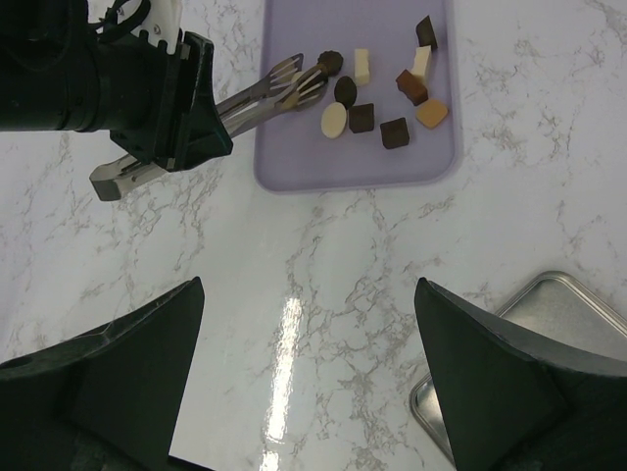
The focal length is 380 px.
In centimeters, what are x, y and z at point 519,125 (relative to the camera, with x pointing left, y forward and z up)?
(-20.7, 37.8, 11.1)

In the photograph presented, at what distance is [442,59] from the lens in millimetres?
414

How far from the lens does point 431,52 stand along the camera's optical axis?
1.371 feet

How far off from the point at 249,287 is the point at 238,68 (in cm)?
28.5

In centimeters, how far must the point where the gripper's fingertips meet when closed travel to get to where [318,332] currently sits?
25.3

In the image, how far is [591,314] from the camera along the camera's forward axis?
0.323 m

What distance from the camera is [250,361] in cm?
40.3

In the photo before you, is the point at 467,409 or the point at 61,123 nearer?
the point at 467,409

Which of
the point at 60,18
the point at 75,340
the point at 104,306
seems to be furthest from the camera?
the point at 104,306

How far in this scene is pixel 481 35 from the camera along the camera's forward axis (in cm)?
41.1

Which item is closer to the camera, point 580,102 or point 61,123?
point 61,123

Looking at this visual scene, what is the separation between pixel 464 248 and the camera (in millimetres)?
367

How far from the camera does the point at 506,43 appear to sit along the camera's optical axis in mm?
401

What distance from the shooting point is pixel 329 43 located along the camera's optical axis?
460 mm

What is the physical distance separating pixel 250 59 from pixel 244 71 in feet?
0.058

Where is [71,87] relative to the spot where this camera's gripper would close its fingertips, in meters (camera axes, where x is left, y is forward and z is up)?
(0.137, 0.069, 0.106)

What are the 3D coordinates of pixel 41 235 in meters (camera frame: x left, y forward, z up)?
(0.377, 0.528, 0.001)

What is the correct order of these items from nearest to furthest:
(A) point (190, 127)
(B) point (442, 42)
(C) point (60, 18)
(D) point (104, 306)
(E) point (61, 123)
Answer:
(C) point (60, 18), (E) point (61, 123), (A) point (190, 127), (B) point (442, 42), (D) point (104, 306)

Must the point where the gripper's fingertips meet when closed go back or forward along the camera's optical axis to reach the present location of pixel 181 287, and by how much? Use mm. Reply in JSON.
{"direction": "back", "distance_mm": 18}

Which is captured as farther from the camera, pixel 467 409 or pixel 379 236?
pixel 379 236

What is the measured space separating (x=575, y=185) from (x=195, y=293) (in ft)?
1.192

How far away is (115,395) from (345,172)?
1.175 feet

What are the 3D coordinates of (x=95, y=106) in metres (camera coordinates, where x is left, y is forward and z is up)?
(0.134, 0.235, 0.080)

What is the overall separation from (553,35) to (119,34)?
40.7cm

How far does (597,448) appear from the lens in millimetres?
58

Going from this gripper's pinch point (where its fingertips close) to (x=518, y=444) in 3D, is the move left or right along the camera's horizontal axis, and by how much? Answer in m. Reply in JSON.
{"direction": "right", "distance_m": 0.043}

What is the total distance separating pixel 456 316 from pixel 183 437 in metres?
0.398
